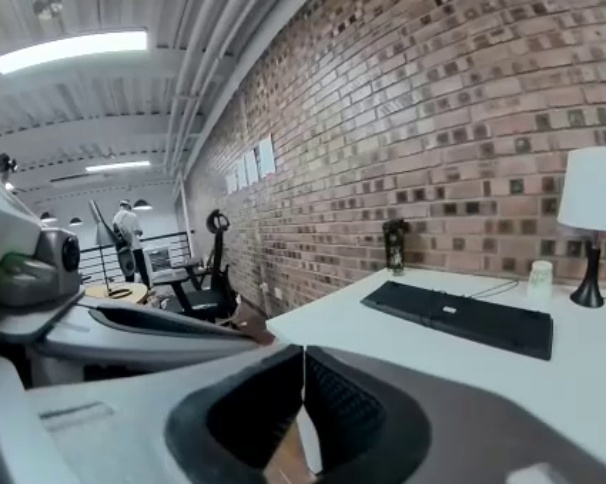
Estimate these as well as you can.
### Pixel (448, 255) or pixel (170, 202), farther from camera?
Pixel (170, 202) sits farther back.

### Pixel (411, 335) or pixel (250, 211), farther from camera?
Pixel (250, 211) sits farther back.

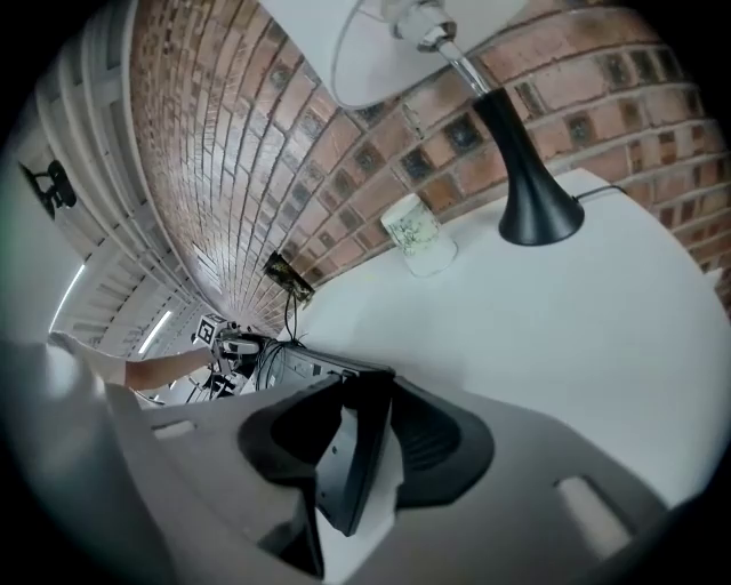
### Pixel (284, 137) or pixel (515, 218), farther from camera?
Pixel (284, 137) sits farther back.

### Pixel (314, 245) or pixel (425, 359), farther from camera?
Pixel (314, 245) sits farther back.

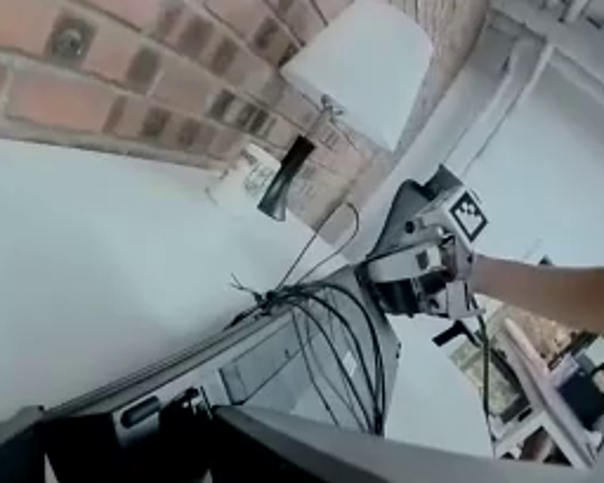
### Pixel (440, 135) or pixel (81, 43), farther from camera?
Pixel (440, 135) sits farther back.

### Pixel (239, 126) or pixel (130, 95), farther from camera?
Pixel (239, 126) sits farther back.

